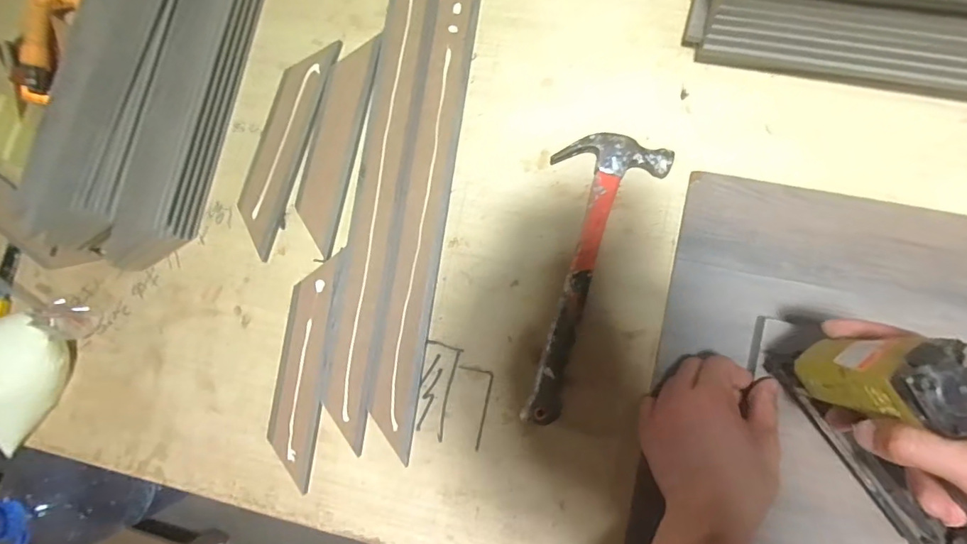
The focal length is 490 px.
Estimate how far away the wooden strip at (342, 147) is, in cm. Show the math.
Edges: (380, 34), (323, 258)
True span ≈ 22.6 cm
Span in the image = √((380 - 323)² + (258 - 34)²) = 231 px
Distance from the camera = focal length · true span / span in the image = 490 · 22.6 / 231 = 47.9 cm
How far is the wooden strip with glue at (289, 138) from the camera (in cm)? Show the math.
Edges: (334, 42), (261, 260)
True span ≈ 22.9 cm
Span in the image = √((334 - 261)² + (260 - 42)²) = 230 px
Distance from the camera = focal length · true span / span in the image = 490 · 22.9 / 230 = 48.8 cm
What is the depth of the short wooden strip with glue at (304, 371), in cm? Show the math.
Edges: (342, 249), (303, 493)
True span ≈ 23.3 cm
Span in the image = √((342 - 303)² + (493 - 249)²) = 247 px
Distance from the camera = focal length · true span / span in the image = 490 · 23.3 / 247 = 46.2 cm
